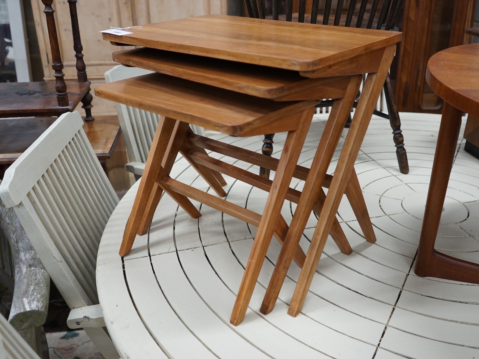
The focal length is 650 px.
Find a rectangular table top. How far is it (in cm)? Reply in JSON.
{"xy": [259, 41], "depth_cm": 112.8}
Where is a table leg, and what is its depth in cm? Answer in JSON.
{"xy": [341, 177], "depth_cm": 115.3}
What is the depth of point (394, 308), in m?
1.16
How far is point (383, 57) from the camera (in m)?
1.16
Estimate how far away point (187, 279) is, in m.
1.24
